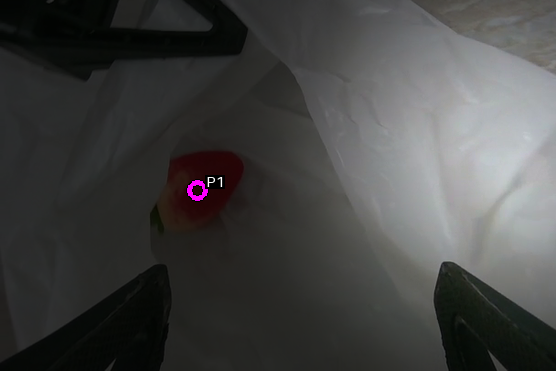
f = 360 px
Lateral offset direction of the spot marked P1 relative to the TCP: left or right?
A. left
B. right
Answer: A.
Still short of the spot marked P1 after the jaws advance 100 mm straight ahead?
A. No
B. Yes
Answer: B.
